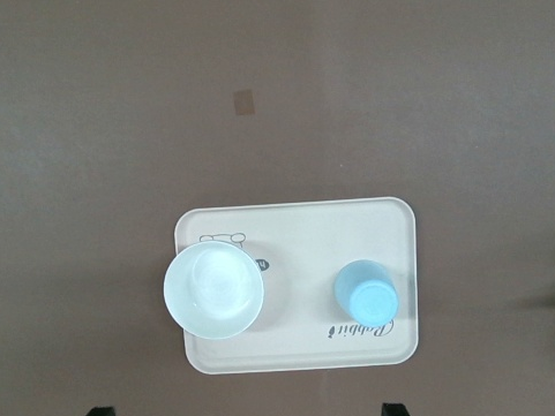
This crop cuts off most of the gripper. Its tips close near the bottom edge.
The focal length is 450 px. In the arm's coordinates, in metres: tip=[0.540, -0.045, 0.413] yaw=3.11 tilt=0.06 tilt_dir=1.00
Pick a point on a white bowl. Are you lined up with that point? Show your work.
White bowl: pixel (212, 285)
Where the gripper would land: (282, 246)
Offset right in the picture ≈ -0.089 m
Offset up in the picture ≈ -0.045 m
Picture right, in the arm's axes = (cos(yaw), sin(yaw)) = (cos(3.11), sin(3.11)) = (-1.000, 0.032)
Picture up, in the arm's axes = (-sin(yaw), cos(yaw)) = (-0.032, -1.000)
Move = offset right × picture right + offset up × picture up = -0.089 × (-1.000, 0.032) + (-0.045) × (-0.032, -1.000) = (0.090, 0.042) m
New position = tip + move = (0.540, -0.045) + (0.090, 0.042) = (0.630, -0.003) m
Length of the move = √(0.090² + 0.042²) = 0.099 m
Lined up (within 0.02 m)? 0.099 ≥ 0.02, so no
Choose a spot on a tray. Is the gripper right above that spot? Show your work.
Tray: pixel (300, 242)
Where the gripper would land: (282, 246)
Offset right in the picture ≈ 0.024 m
Offset up in the picture ≈ 0.006 m
Picture right, in the arm's axes = (cos(yaw), sin(yaw)) = (cos(3.11), sin(3.11)) = (-1.000, 0.032)
Picture up, in the arm's axes = (-sin(yaw), cos(yaw)) = (-0.032, -1.000)
Move = offset right × picture right + offset up × picture up = 0.024 × (-1.000, 0.032) + 0.006 × (-0.032, -1.000) = (-0.024, -0.005) m
New position = tip + move = (0.540, -0.045) + (-0.024, -0.005) = (0.516, -0.050) m
Length of the move = √((-0.024)² + (-0.005)²) = 0.025 m
Lined up (within 0.02 m)? 0.025 ≥ 0.02, so no
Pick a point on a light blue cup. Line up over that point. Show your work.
Light blue cup: pixel (366, 296)
Where the gripper would land: (282, 246)
Offset right in the picture ≈ 0.095 m
Offset up in the picture ≈ -0.045 m
Picture right, in the arm's axes = (cos(yaw), sin(yaw)) = (cos(3.11), sin(3.11)) = (-1.000, 0.032)
Picture up, in the arm's axes = (-sin(yaw), cos(yaw)) = (-0.032, -1.000)
Move = offset right × picture right + offset up × picture up = 0.095 × (-1.000, 0.032) + (-0.045) × (-0.032, -1.000) = (-0.094, 0.048) m
New position = tip + move = (0.540, -0.045) + (-0.094, 0.048) = (0.446, 0.003) m
Length of the move = √((-0.094)² + 0.048²) = 0.106 m
Lined up already (within 0.02 m)? 0.106 ≥ 0.02, so no
